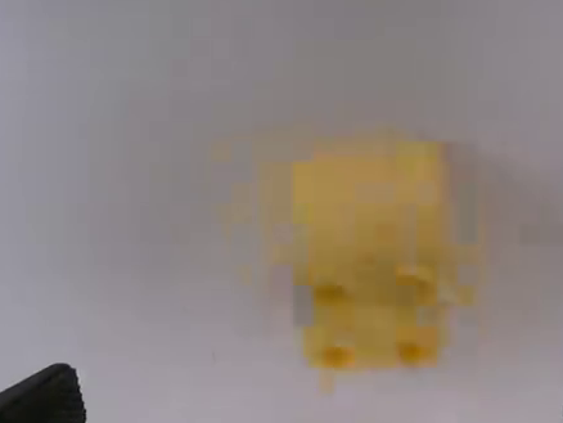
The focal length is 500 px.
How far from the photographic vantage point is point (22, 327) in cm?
14.6

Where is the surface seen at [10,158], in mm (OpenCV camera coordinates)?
(-63, -12, 123)

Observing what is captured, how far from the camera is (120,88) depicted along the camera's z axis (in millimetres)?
112

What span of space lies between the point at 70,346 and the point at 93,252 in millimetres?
34

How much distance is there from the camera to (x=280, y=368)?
14.1cm

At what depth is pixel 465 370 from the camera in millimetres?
134

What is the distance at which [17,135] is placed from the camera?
12.0cm

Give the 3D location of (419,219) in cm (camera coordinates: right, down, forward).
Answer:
(3.3, 0.2, 11.6)

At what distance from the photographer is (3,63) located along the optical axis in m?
0.113

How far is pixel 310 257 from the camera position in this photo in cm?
12.4

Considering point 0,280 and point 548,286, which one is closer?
point 548,286

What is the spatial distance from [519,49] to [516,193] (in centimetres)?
3.2

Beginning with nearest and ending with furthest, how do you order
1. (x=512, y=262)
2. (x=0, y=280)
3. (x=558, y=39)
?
1. (x=558, y=39)
2. (x=512, y=262)
3. (x=0, y=280)

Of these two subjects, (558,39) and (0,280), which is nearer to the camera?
(558,39)

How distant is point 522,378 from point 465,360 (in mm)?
17

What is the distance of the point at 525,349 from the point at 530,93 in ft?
0.226

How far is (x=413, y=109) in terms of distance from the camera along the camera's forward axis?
0.105 metres

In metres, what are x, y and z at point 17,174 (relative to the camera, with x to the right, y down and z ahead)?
(-0.063, -0.009, 0.125)

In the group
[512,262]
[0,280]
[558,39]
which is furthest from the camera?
[0,280]

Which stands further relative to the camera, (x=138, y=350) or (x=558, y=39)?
(x=138, y=350)

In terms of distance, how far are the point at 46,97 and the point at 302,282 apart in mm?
73

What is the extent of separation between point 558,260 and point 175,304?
98 millimetres

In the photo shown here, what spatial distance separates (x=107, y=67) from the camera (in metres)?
0.110
